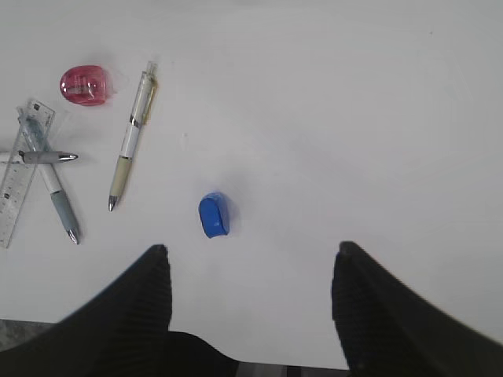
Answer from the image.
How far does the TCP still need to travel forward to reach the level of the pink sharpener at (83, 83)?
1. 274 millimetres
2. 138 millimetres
1.
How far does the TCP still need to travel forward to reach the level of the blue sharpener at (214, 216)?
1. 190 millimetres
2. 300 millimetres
1.
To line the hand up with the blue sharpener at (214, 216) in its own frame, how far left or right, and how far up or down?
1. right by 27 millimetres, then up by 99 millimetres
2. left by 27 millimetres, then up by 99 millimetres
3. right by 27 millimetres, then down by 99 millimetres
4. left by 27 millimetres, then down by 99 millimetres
4.
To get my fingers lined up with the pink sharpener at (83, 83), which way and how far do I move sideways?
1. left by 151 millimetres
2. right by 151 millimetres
1.
